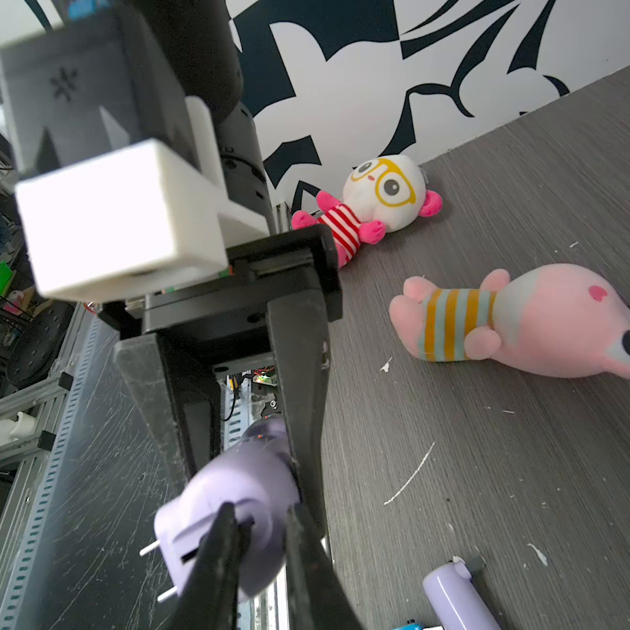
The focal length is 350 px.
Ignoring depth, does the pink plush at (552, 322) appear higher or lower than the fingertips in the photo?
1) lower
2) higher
2
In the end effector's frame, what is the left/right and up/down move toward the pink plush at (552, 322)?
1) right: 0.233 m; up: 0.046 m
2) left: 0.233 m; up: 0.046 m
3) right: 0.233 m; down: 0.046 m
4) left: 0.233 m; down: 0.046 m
3
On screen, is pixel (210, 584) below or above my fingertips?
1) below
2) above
1
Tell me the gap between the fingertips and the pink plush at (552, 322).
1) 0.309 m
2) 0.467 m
1
